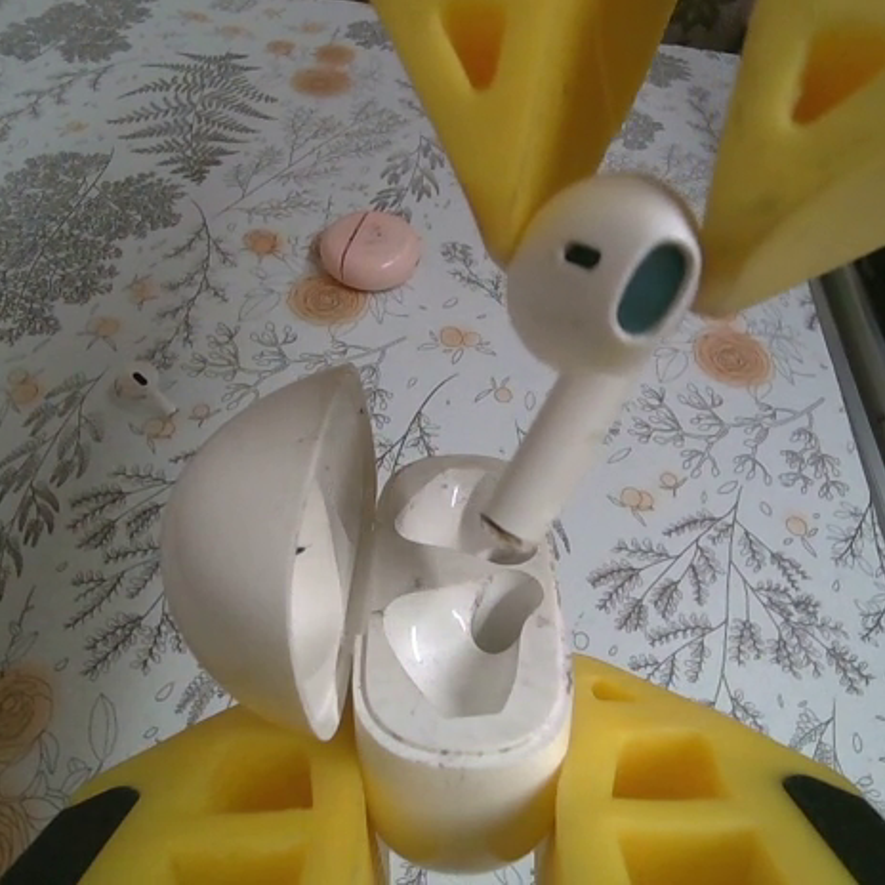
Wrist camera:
If this shot were printed on clear film and looked at from the front, would the pink round disc appear on the left or right of the earbud located at <136, 388>?
Right
Would a block dropped immediately to the image-left of the pink round disc crowd the space between the pink round disc and the earbud located at <136, 388>?
Yes
Ranked by vertical place in the image, with rank 1 nearest the top edge, which of the earbud located at <136, 388> or the pink round disc has the higher-numbered rank?
The earbud
If y increases upward from the bottom of the image, is the y of the earbud located at <136, 388> minus the y of the pink round disc positive or negative?
Negative
